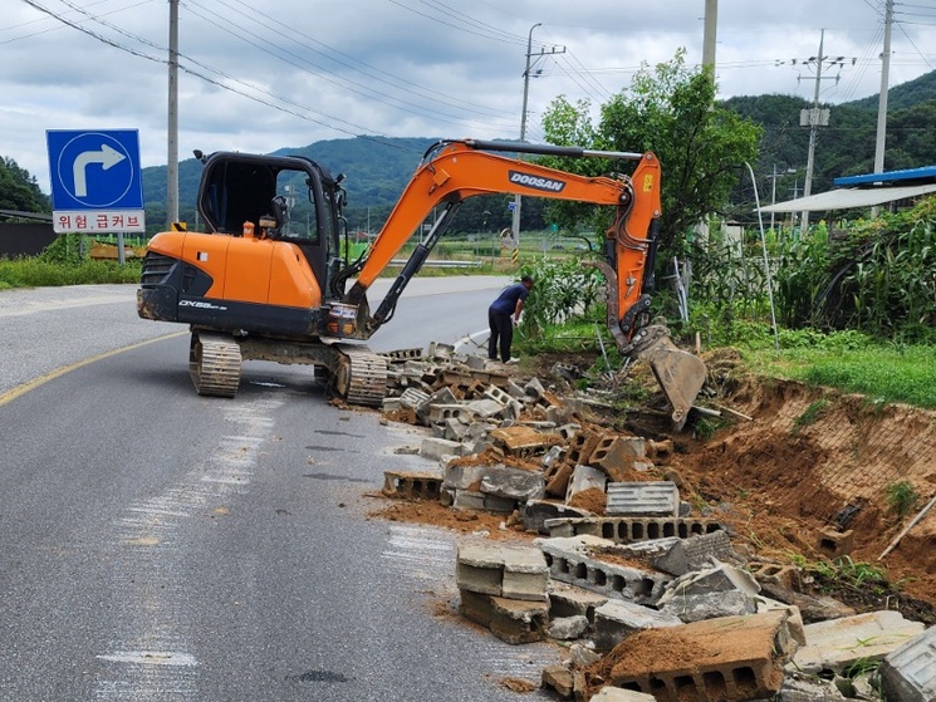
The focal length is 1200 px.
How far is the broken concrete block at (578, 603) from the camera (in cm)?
624.6
